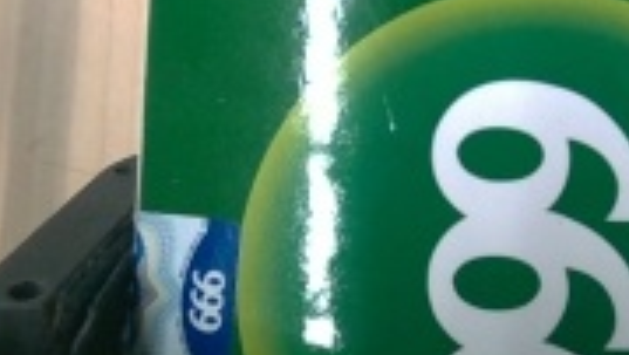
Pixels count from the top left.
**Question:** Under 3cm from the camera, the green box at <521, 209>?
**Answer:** No.

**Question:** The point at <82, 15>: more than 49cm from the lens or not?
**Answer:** No.

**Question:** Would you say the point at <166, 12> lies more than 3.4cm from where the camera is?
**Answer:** Yes.

